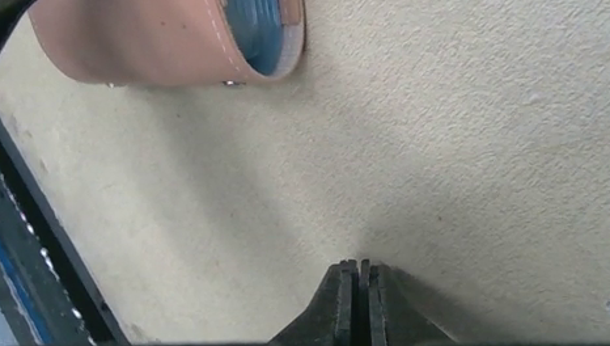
**Question:** Find the depth of point 284,202. [centimeters] Return JSON.
**Answer:** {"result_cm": 17.6}

**Question:** which is deeper point 153,147 or point 604,165
Return JSON.
**Answer:** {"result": "point 153,147"}

**Question:** Is point 259,142 more in the foreground than point 563,165? Return JSON.
**Answer:** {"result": false}

